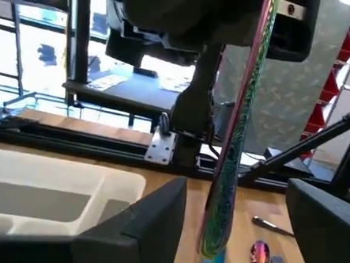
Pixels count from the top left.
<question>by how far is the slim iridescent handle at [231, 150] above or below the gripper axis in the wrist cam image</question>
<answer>Target offset 22 millimeters up.</answer>
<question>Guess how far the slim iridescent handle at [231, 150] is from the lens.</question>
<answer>Somewhere near 93 millimeters.</answer>
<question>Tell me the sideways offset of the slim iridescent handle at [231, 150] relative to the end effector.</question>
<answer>4 millimeters left to line up with the slim iridescent handle at [231, 150].</answer>
